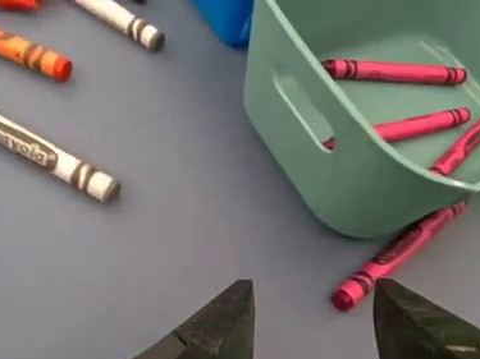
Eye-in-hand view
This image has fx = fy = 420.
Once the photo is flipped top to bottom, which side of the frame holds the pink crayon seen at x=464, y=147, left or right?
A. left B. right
B
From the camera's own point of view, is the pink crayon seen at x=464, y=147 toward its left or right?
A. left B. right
B
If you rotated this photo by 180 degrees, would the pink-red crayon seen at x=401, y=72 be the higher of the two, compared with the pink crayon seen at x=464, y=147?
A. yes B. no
B
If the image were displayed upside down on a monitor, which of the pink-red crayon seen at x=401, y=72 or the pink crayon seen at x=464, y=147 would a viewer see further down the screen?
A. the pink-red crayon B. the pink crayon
A
